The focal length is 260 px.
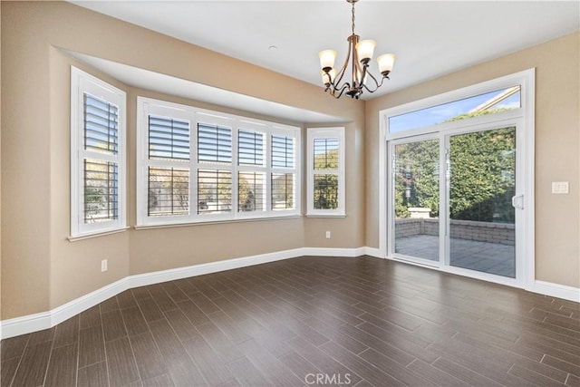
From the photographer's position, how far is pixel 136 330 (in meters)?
2.30

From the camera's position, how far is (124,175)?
3193mm

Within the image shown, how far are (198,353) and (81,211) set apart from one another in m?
1.91

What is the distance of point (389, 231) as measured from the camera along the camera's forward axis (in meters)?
4.72

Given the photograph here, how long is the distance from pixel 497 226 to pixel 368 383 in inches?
120

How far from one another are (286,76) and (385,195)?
105 inches

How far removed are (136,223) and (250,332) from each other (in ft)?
6.95

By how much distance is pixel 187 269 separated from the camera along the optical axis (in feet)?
12.1

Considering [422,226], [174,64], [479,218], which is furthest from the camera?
[422,226]

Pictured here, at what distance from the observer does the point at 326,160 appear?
16.1 ft

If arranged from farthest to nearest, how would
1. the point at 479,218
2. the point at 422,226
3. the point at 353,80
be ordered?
1. the point at 422,226
2. the point at 479,218
3. the point at 353,80

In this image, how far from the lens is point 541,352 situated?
197 centimetres

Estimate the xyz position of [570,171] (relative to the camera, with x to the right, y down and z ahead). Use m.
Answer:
(3.14, -0.24, 2.91)

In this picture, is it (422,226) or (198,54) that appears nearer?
(198,54)

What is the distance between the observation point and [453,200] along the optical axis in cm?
391

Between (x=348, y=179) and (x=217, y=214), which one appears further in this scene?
(x=348, y=179)

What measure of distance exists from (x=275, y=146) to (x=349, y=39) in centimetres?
242

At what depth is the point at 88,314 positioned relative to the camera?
258cm

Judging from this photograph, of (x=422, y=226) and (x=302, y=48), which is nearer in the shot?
(x=302, y=48)

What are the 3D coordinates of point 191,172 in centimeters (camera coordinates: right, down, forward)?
(-141, -30, 373)

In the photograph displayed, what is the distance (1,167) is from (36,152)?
0.84 feet

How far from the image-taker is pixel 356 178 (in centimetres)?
487

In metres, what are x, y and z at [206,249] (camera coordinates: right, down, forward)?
(-1.24, 0.83, 3.85)
